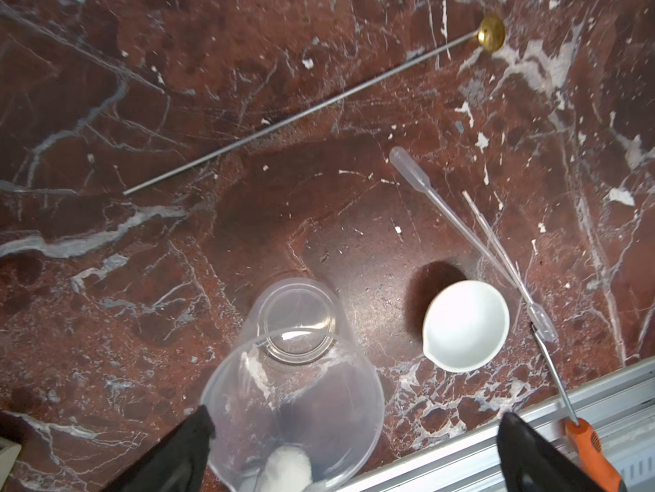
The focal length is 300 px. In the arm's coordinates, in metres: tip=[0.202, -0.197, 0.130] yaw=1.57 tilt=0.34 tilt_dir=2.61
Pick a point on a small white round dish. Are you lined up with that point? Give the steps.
Small white round dish: at (466, 319)
Spot straight below the gripper: (319, 306)
Error right in the picture ≈ 0.108 m
Error up in the picture ≈ -0.010 m
Picture right, in the arm's axes = (cos(yaw), sin(yaw)) = (cos(1.57), sin(1.57)) = (0.001, 1.000)
Picture up, in the arm's axes = (-sin(yaw), cos(yaw)) = (-1.000, 0.001)
Move = error right × picture right + error up × picture up = 0.108 × (0.001, 1.000) + (-0.010) × (-1.000, 0.001) = (0.010, 0.108) m
Goal = tip + move = (0.202, -0.197) + (0.010, 0.108) = (0.212, -0.089) m
Length of the move = √(0.010² + 0.108²) = 0.108 m
Lined up (within 0.02 m)? 0.108 ≥ 0.02, so no
